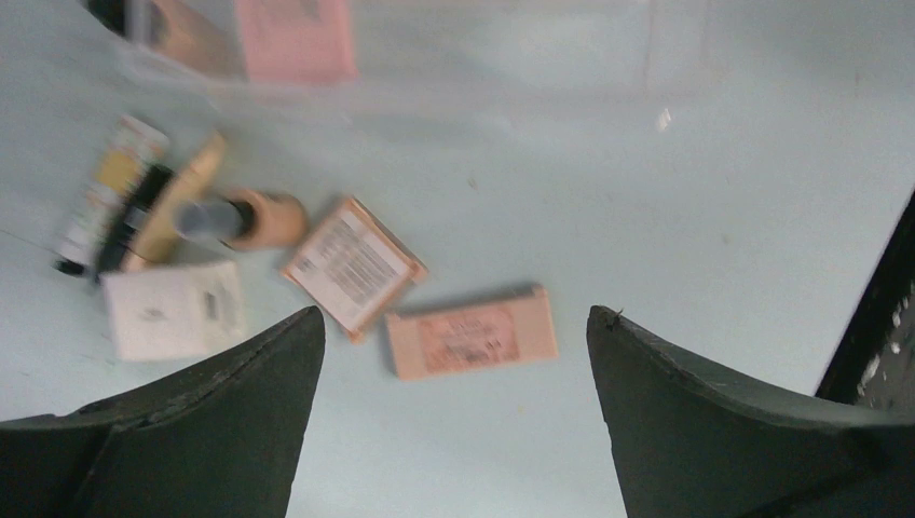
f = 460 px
Against the beige black-capped bottle, is the beige rectangular palette @ [472, 332] positioned right or left in this shot?
=> right
Direction to move the pink palette @ [294, 38] so it's aligned with the gripper (right/left, image frame)?
=> right
Please indicate whether the square labelled palette @ [351, 267] is to the right or left of the gripper jaws in the image.
=> left
